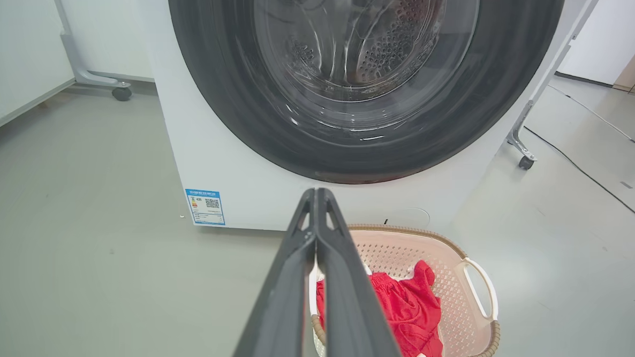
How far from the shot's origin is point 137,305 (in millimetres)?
450

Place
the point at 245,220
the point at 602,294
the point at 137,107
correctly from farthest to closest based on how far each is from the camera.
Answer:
the point at 137,107
the point at 602,294
the point at 245,220

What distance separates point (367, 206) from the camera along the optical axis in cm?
56.1

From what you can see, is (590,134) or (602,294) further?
(590,134)

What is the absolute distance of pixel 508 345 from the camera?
52.9cm

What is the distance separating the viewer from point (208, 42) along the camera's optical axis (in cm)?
34.6

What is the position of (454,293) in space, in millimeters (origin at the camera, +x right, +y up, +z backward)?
(258, -215, -476)

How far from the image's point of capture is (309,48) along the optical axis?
40.4cm

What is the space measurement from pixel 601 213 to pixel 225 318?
152.7 centimetres

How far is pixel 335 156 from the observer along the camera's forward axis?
1.468 ft

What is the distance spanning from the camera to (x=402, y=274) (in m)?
0.55

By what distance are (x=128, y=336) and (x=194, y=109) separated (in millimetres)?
395

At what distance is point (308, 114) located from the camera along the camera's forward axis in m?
0.43

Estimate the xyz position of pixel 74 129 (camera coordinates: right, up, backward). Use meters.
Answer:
(-0.760, 0.154, -0.786)

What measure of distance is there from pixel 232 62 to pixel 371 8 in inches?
8.32

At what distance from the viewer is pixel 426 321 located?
1.502 feet

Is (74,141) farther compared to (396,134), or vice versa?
(74,141)

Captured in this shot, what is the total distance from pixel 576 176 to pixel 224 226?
1708 millimetres

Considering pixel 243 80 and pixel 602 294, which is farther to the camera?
pixel 602 294

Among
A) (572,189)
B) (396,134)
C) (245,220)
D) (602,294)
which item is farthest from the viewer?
(572,189)

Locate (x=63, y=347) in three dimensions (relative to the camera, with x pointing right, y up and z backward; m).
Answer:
(-0.406, -0.269, -0.377)

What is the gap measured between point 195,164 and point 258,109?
0.614 feet

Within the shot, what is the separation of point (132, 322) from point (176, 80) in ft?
1.36
